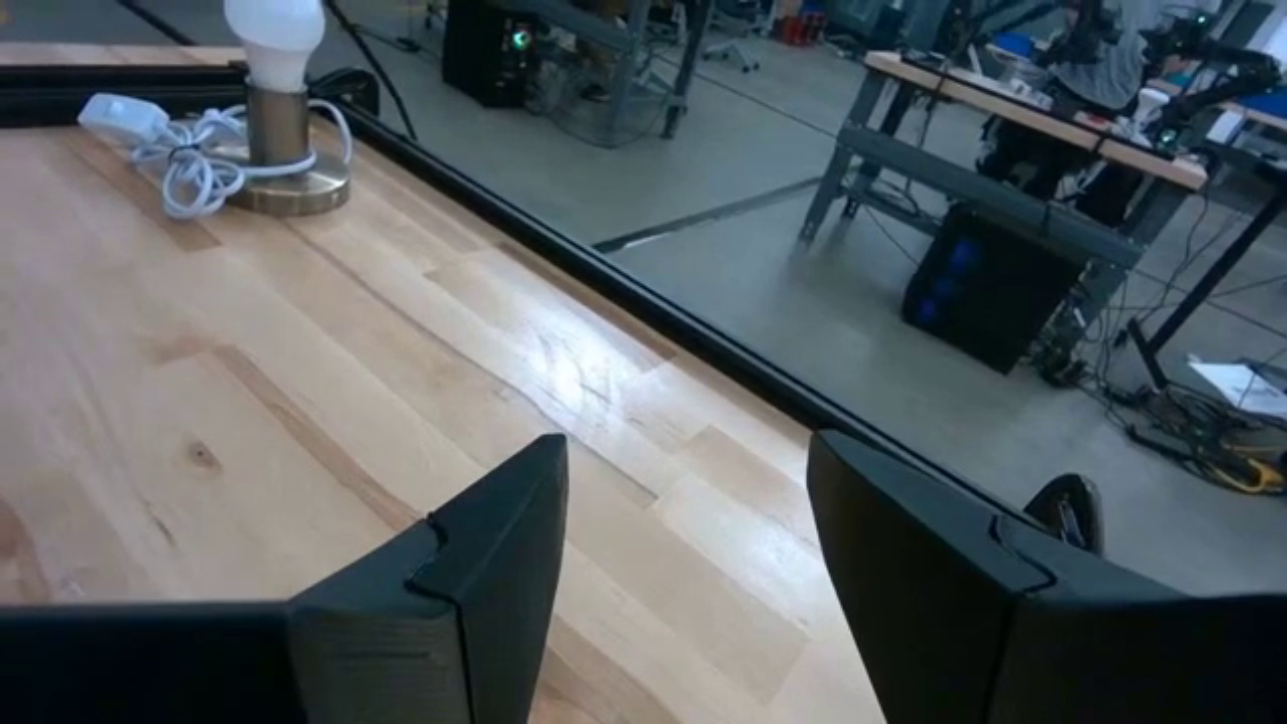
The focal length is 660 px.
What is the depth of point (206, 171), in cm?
42.8
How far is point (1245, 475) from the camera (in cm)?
228.3
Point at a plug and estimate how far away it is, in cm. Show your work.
Position in the image: (123, 119)
Edges: (86, 106), (161, 131)
Span in pixels = sqrt((161 - 86)**2 + (131 - 106)**2) = 79 px
Actual span ~ 5.5 cm
Distance = focal length * actual span / span in pixels = 660 * 5.5 / 79 = 45.9 cm
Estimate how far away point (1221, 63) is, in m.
2.060
